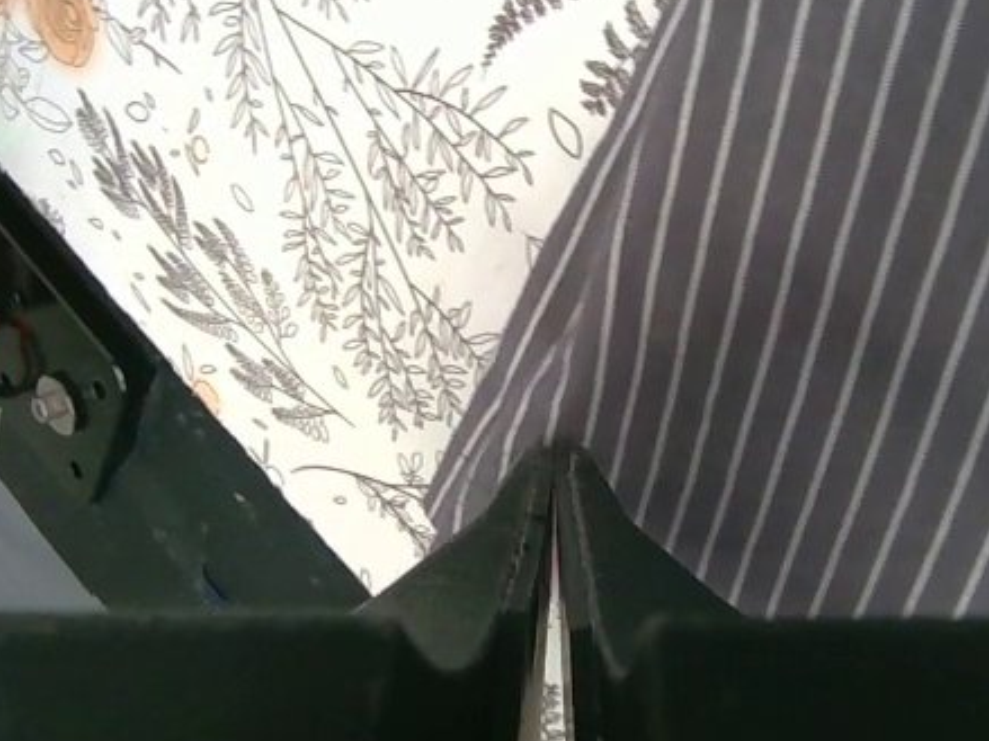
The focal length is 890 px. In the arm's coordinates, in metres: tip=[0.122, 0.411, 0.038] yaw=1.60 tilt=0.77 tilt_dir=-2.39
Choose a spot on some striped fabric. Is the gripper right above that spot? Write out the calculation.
Striped fabric: pixel (900, 311)
Going straight down, the gripper lands at: (615, 427)
Gap right in the picture ≈ 0.048 m
Gap up in the picture ≈ 0.031 m
Picture right, in the arm's axes = (cos(yaw), sin(yaw)) = (cos(1.60), sin(1.60)) = (-0.029, 1.000)
Picture up, in the arm's axes = (-sin(yaw), cos(yaw)) = (-1.000, -0.029)
Move = gap right · picture right + gap up · picture up = 0.048 · (-0.029, 1.000) + 0.031 · (-1.000, -0.029) = (-0.032, 0.047) m
Target = tip + move = (0.122, 0.411) + (-0.032, 0.047) = (0.090, 0.458) m
Length of the move = √((-0.032)² + 0.047²) = 0.057 m
Lined up (within 0.02 m)? 0.057 ≥ 0.02, so no
